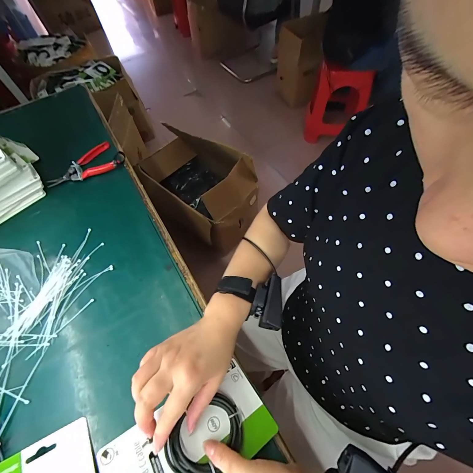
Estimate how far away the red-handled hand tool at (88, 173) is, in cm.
56.1
